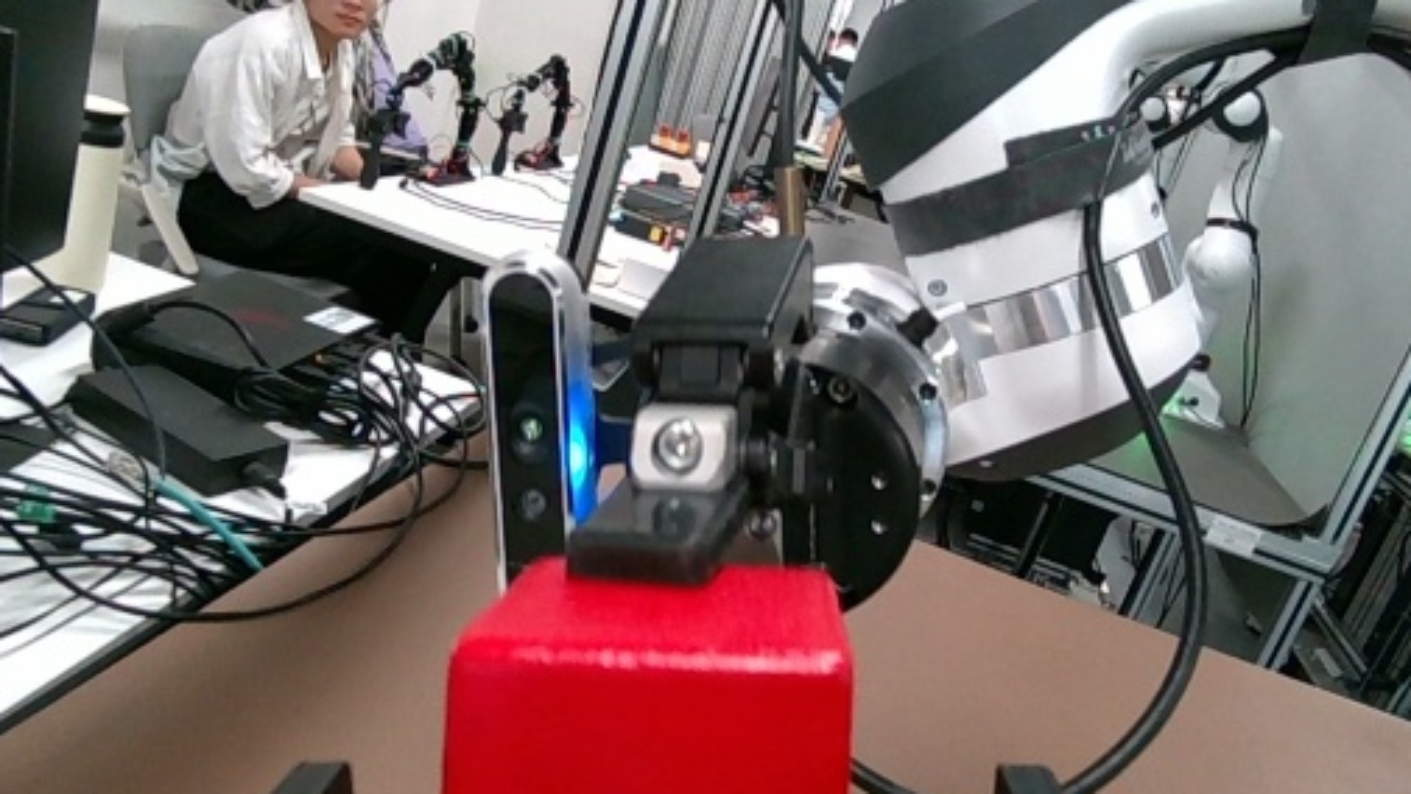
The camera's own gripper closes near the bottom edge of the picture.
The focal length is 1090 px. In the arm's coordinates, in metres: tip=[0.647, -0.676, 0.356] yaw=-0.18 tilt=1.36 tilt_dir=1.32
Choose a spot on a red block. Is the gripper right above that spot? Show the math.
Red block: pixel (646, 736)
Going straight down, the gripper lands at: (677, 790)
Gap right in the image ~ -0.007 m
Gap up in the image ~ 0.004 m
Image right, in the arm's axes = (cos(yaw), sin(yaw)) = (cos(-0.18), sin(-0.18)) = (0.984, -0.179)
Image up, in the arm's axes = (-sin(yaw), cos(yaw)) = (0.179, 0.984)
Move = gap right * image right + gap up * image up = -0.007 * (0.984, -0.179) + 0.004 * (0.179, 0.984) = (-0.006, 0.005) m
New position = tip + move = (0.647, -0.676) + (-0.006, 0.005) = (0.641, -0.671) m
Length of the move = sqrt((-0.006)**2 + 0.005**2) = 0.008 m
Lined up (within 0.02 m)? 0.008 < 0.02, so yes
